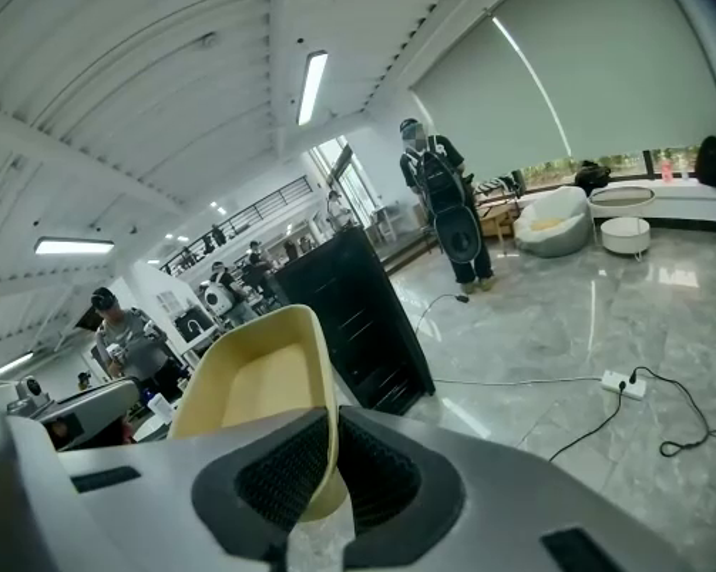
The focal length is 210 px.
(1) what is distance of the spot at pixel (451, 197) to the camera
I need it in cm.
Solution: That's 168 cm.
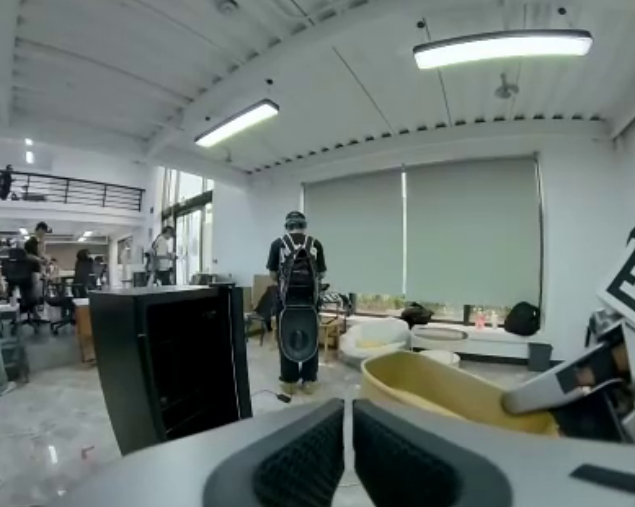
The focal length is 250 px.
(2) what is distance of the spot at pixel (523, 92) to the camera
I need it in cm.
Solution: That's 177 cm.
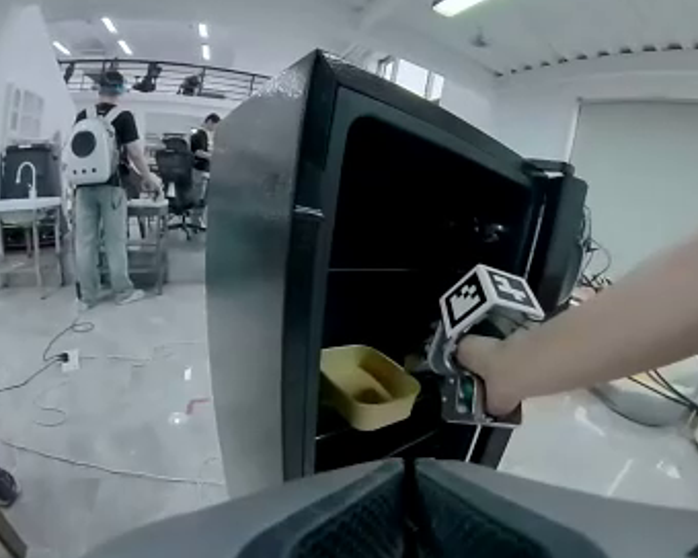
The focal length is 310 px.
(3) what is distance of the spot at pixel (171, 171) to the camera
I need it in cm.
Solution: That's 319 cm.
